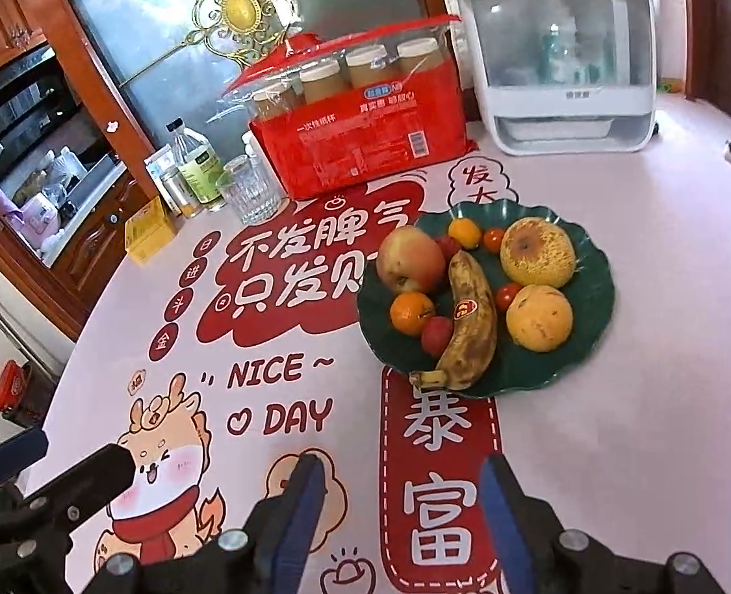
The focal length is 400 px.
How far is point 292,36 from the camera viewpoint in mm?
465

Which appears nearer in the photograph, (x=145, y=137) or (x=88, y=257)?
(x=145, y=137)

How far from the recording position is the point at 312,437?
1.082 feet

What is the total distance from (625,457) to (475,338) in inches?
5.89

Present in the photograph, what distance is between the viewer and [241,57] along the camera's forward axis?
61.1 centimetres

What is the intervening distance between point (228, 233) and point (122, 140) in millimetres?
394

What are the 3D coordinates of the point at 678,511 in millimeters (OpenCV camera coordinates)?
(222, 144, 185)

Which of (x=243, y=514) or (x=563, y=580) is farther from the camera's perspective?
(x=243, y=514)

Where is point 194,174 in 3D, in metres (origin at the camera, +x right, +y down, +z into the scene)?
(-0.314, -0.233, 0.661)

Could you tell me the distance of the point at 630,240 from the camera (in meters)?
0.362

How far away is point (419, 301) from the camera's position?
0.346 meters

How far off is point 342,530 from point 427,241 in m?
0.257

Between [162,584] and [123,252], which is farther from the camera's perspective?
[123,252]

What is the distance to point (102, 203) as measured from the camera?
1464 mm

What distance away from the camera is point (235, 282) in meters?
0.530

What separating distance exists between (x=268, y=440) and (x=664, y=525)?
34.1 cm

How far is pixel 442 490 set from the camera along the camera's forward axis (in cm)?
26.3

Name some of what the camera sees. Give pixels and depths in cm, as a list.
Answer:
- dark green leaf-shaped plate (594, 303): 29.7 cm
- spotted banana (469, 322): 30.4 cm
- apple (410, 261): 35.1 cm
